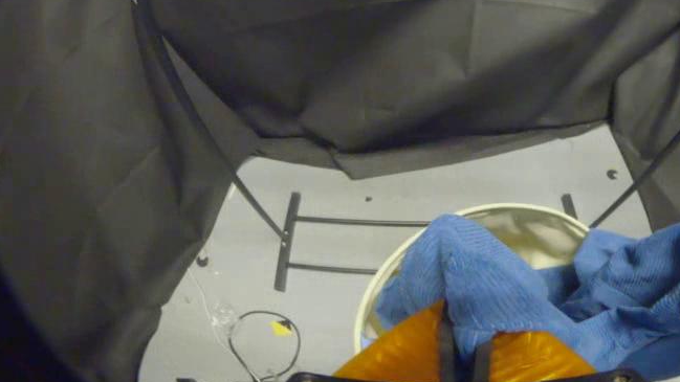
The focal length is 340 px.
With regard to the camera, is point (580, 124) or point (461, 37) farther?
point (580, 124)

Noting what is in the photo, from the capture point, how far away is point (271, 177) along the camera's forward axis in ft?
3.843

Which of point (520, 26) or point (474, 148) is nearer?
point (520, 26)

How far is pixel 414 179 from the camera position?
1.030m

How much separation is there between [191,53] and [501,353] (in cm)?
101.5

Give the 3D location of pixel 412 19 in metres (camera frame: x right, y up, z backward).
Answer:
(0.147, 0.461, -0.686)

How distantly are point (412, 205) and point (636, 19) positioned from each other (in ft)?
3.156

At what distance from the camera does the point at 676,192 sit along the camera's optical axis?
0.711 meters

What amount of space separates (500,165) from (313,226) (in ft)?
2.071

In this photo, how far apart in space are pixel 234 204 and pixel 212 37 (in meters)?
0.623

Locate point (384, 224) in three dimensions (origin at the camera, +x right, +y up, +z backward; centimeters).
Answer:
(12.6, -11.3, -98.9)

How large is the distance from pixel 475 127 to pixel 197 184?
909 millimetres

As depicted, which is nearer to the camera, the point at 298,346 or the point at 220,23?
the point at 220,23

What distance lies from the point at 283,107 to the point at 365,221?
1.507 ft

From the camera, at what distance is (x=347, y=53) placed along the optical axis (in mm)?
794

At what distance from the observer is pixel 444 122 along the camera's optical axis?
938 millimetres

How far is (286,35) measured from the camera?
30.26 inches

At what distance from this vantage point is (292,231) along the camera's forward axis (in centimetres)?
105.6

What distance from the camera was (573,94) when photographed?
82.2 cm

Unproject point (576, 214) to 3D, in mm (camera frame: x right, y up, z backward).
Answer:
(688, -108, -817)

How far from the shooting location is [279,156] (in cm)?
116.6
